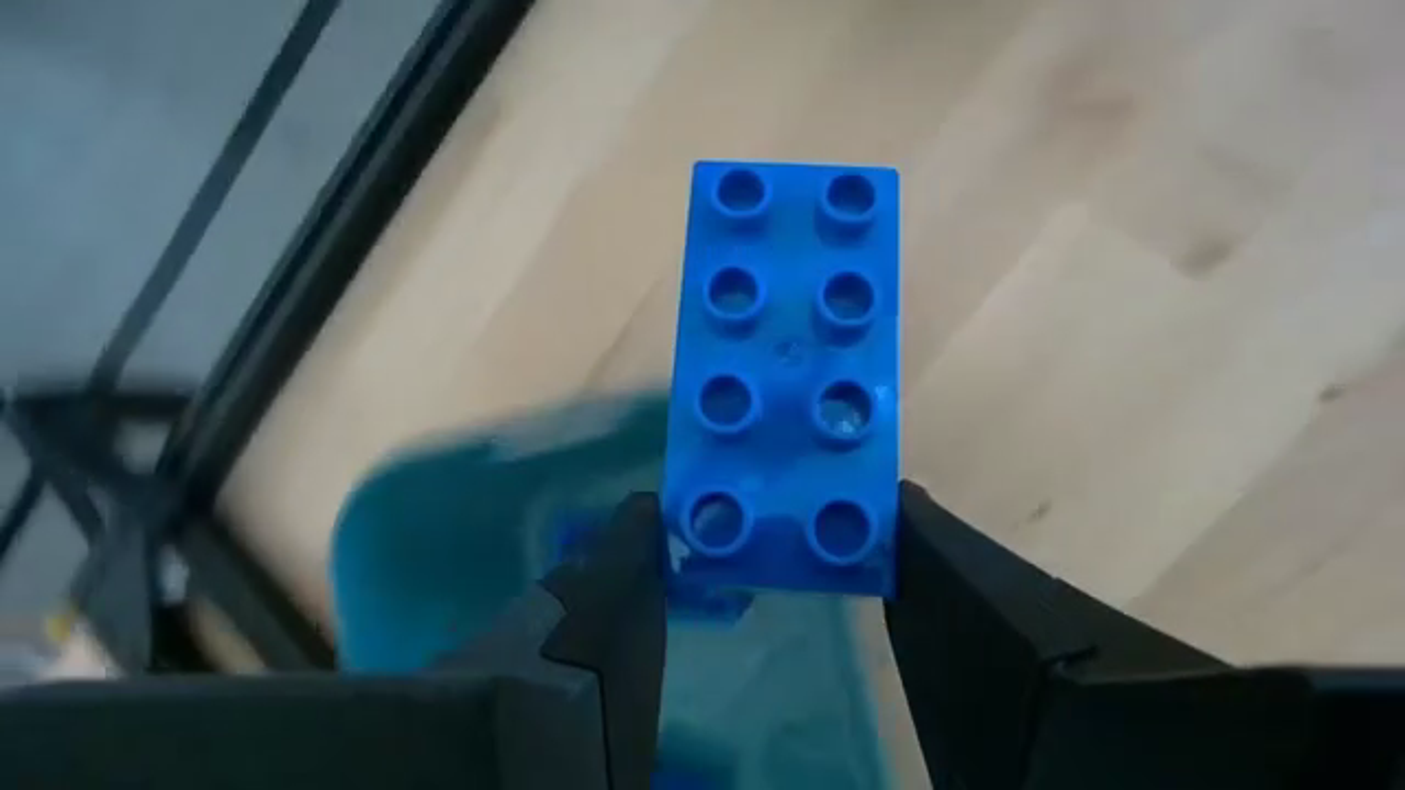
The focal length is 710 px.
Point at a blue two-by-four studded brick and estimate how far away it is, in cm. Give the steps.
Location: (782, 402)
Edge pixels: (777, 586), (789, 165)
Apparent size = √((789 - 777)² + (586 - 165)²) = 421 px
True size ≈ 6.1 cm
Distance from the camera = focal length × true size / apparent size = 710 × 6.1 / 421 = 10.3 cm
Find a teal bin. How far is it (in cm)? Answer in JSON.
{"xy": [446, 536], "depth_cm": 22.9}
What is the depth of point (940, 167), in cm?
23.0
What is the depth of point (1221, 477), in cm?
20.6
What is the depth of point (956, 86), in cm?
22.9
